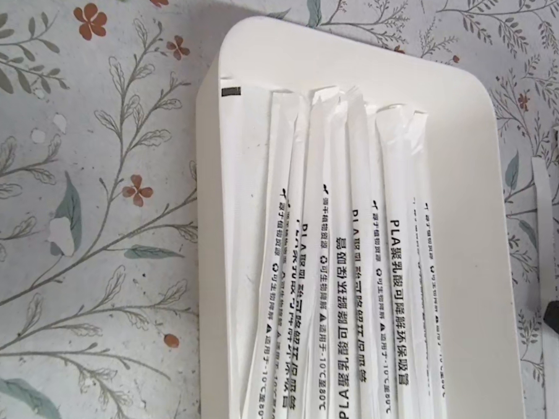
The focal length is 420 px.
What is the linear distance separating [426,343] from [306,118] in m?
0.145

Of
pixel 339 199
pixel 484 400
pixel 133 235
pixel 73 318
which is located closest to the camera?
pixel 73 318

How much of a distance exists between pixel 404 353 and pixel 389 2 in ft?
0.704

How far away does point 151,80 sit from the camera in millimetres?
199

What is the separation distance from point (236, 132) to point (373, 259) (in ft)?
0.341

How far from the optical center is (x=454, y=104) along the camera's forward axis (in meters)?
0.293

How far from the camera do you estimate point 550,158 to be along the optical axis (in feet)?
1.293

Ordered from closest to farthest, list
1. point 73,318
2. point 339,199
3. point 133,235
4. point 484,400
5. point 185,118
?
point 73,318
point 133,235
point 185,118
point 339,199
point 484,400

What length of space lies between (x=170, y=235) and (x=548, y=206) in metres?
0.315

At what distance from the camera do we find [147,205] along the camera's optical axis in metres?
0.188

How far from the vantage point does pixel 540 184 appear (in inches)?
14.89

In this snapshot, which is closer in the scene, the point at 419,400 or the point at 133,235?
the point at 133,235

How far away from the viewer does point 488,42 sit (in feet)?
1.213

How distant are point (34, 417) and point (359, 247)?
0.595 ft

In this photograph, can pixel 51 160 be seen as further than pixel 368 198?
No

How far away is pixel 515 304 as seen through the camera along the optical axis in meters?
0.338

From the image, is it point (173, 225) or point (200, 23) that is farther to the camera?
point (200, 23)

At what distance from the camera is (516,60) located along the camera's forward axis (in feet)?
1.275

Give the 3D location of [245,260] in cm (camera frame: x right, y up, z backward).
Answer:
(-1.9, -2.3, -20.3)

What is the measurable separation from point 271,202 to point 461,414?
0.171 m

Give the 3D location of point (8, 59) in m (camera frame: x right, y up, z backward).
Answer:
(-0.116, 0.061, -0.161)

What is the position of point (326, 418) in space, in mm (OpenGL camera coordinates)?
(21, -98, -214)

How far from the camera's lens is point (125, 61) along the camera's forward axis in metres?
0.192
